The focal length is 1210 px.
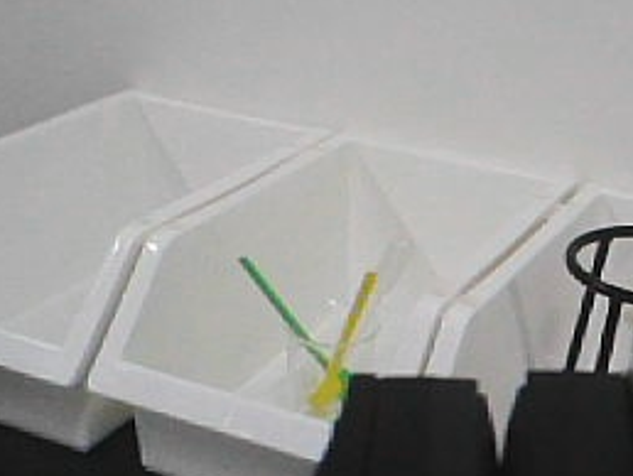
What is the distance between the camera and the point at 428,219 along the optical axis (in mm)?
731

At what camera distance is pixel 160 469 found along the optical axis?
62.1 centimetres

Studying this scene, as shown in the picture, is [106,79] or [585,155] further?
[106,79]

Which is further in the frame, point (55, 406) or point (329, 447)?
point (55, 406)

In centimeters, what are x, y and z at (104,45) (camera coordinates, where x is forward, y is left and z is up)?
(83.2, 13.9, 12.8)

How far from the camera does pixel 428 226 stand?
733mm

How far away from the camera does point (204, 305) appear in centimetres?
63.8

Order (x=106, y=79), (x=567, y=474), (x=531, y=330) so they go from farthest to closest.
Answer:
(x=106, y=79) > (x=531, y=330) > (x=567, y=474)

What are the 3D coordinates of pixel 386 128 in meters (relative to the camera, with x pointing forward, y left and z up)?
(0.742, -0.042, 0.066)

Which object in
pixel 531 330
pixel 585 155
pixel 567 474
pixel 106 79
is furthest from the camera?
pixel 106 79

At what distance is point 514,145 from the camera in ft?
2.30

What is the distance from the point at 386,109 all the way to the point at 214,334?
7.07 inches

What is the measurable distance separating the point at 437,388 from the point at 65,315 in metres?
0.68

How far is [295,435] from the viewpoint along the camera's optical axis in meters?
0.54

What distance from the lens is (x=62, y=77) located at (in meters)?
0.86

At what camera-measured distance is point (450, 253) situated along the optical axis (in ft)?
2.40

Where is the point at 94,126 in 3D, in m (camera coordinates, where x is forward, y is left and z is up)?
(0.790, 0.137, 0.071)

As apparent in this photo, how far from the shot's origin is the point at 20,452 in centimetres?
64.4

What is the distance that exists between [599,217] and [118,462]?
0.28m

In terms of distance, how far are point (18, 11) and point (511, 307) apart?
446mm

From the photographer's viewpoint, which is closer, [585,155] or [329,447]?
[329,447]

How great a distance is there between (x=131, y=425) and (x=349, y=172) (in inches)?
7.61

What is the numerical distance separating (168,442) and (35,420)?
8.2cm
